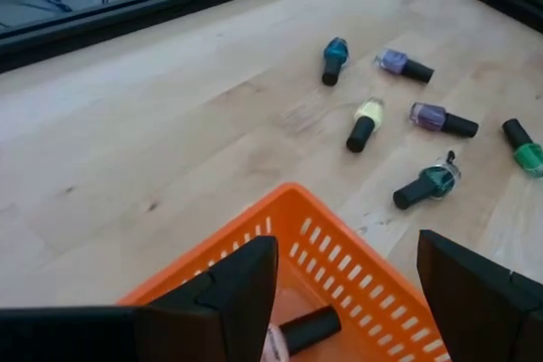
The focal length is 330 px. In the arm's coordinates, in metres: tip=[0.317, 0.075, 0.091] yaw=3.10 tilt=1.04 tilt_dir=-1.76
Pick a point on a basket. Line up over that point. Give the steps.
Basket: pixel (335, 273)
Where the gripper would land: (296, 316)
Offset right in the image ≈ 0.017 m
Offset up in the image ≈ 0.020 m
Image right, in the arm's axes = (cos(yaw), sin(yaw)) = (cos(3.10), sin(3.10)) = (-0.999, 0.042)
Image up, in the arm's axes = (-sin(yaw), cos(yaw)) = (-0.042, -0.999)
Move = offset right * image right + offset up * image up = 0.017 * (-0.999, 0.042) + 0.020 * (-0.042, -0.999) = (-0.018, -0.019) m
New position = tip + move = (0.317, 0.075) + (-0.018, -0.019) = (0.299, 0.056) m
Length of the move = sqrt((-0.018)^2 + (-0.019)^2) = 0.026 m
Lined up before the move (within 0.02 m)? 0.026 >= 0.02, so no
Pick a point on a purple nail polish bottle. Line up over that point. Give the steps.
Purple nail polish bottle: pixel (392, 60)
Where the gripper would land: (296, 316)
Offset right in the image ≈ 0.088 m
Offset up in the image ≈ 0.262 m
Image right, in the arm's axes = (cos(yaw), sin(yaw)) = (cos(3.10), sin(3.10)) = (-0.999, 0.042)
Image up, in the arm's axes = (-sin(yaw), cos(yaw)) = (-0.042, -0.999)
Move = offset right * image right + offset up * image up = 0.088 * (-0.999, 0.042) + 0.262 * (-0.042, -0.999) = (-0.099, -0.258) m
New position = tip + move = (0.317, 0.075) + (-0.099, -0.258) = (0.218, -0.183) m
Length of the move = sqrt((-0.099)^2 + (-0.258)^2) = 0.276 m
Lined up before the move (within 0.02 m)? 0.276 >= 0.02, so no
